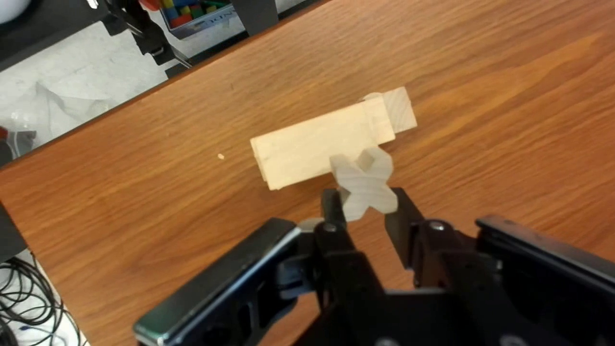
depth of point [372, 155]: 158 millimetres
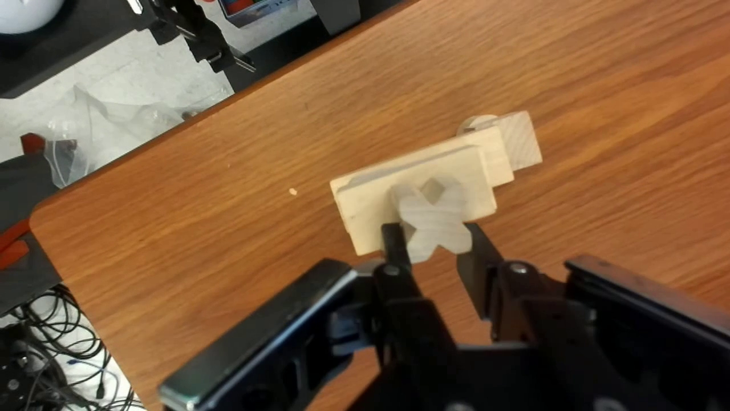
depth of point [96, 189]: 305 millimetres
